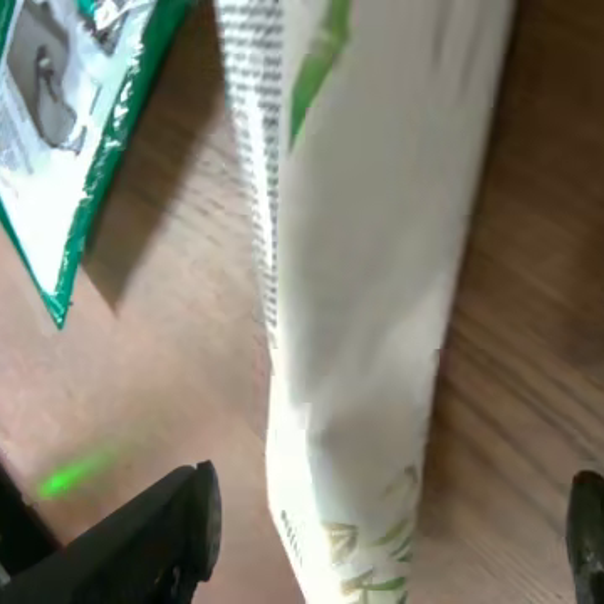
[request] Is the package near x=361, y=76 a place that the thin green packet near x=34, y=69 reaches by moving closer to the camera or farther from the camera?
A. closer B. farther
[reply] A
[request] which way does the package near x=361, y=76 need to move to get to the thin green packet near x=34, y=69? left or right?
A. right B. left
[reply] B
